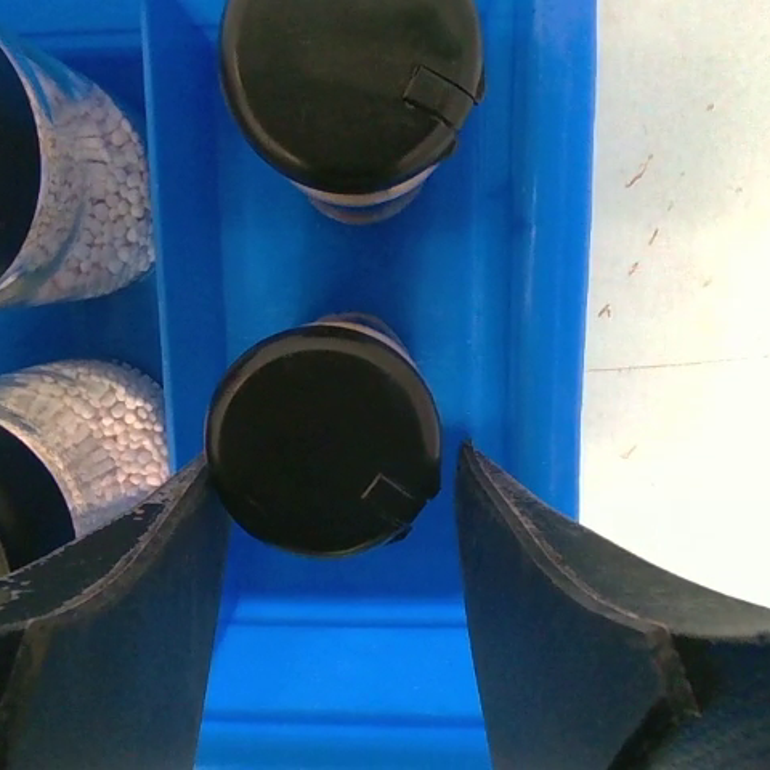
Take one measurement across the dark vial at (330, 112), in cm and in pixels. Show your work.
Physical size: about 3.6 cm
Opposite edges: (233, 112), (469, 112)
Size in pixels = 469 - 233 = 236 px
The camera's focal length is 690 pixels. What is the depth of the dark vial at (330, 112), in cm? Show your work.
Depth = focal length * physical size / size in pixels = 690 * 3.6 / 236 = 10.5 cm
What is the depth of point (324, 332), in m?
0.116
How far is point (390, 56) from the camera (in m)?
0.103
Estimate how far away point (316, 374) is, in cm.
11.4
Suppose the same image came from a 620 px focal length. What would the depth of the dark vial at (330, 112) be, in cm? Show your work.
Depth = focal length * physical size / size in pixels = 620 * 3.6 / 236 = 9.5 cm
